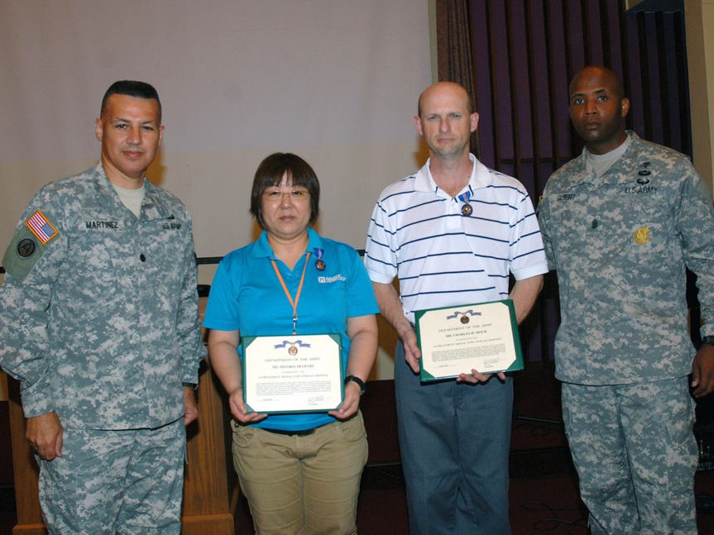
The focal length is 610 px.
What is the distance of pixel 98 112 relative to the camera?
15.4 feet

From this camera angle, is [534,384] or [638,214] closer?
[638,214]

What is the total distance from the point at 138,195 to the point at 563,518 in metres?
2.43

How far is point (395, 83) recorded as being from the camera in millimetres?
4794

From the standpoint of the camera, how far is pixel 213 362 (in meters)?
1.98

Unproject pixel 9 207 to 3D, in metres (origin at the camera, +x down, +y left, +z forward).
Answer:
(-0.46, 2.70, 4.82)

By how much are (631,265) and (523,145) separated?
3.20 m

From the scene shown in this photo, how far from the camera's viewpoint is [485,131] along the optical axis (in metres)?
5.10

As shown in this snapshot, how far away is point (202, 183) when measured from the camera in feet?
15.8

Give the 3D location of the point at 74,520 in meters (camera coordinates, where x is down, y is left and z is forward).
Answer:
(0.75, 0.83, 1.82)

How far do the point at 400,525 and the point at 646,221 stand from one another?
1855 millimetres

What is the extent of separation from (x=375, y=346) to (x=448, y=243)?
0.43 m

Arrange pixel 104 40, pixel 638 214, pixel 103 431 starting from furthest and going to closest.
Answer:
pixel 104 40, pixel 638 214, pixel 103 431

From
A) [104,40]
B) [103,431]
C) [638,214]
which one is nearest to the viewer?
[103,431]

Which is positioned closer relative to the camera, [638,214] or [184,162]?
[638,214]

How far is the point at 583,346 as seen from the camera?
2224 millimetres

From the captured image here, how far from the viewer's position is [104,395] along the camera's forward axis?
184 centimetres

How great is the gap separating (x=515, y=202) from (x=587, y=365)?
667 millimetres

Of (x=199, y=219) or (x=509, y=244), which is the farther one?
(x=199, y=219)

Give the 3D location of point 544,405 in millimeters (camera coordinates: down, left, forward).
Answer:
(987, -1342, 4310)

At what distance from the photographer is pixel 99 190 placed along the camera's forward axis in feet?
6.27

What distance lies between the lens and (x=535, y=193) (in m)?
5.11

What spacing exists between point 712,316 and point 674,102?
3.55 metres
